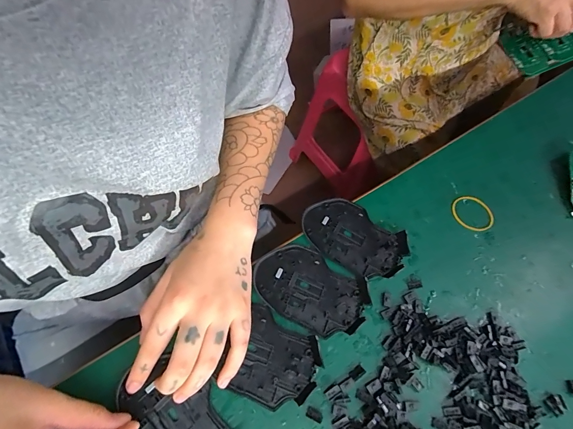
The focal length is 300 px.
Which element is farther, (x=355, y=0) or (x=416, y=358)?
(x=355, y=0)

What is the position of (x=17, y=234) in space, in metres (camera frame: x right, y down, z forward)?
(-0.164, 0.013, 0.186)

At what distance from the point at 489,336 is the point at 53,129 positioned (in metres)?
0.387

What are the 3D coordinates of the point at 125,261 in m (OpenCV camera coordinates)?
(-0.145, 0.043, 0.274)

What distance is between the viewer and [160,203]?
22.9 cm

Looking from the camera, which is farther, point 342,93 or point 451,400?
point 342,93

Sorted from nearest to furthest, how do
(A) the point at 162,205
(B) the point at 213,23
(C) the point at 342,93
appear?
(B) the point at 213,23, (A) the point at 162,205, (C) the point at 342,93

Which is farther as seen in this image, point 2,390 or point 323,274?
point 323,274

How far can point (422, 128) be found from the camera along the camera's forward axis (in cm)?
66.8

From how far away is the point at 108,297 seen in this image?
341 mm

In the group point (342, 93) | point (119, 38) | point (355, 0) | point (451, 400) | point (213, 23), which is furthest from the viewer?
point (342, 93)

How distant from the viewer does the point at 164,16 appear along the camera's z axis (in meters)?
0.170

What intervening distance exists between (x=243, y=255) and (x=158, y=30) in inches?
7.80

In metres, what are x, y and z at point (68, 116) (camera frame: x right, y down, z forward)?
(-0.116, -0.052, 0.162)

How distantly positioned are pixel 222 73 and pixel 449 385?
335 millimetres

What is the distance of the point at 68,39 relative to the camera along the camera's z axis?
142mm

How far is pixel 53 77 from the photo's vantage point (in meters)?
0.146

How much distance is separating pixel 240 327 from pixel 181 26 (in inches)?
9.05

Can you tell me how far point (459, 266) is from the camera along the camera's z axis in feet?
1.089

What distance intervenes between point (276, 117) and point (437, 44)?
429 mm

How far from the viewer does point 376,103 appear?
0.675m

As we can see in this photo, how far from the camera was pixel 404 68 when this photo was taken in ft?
2.138
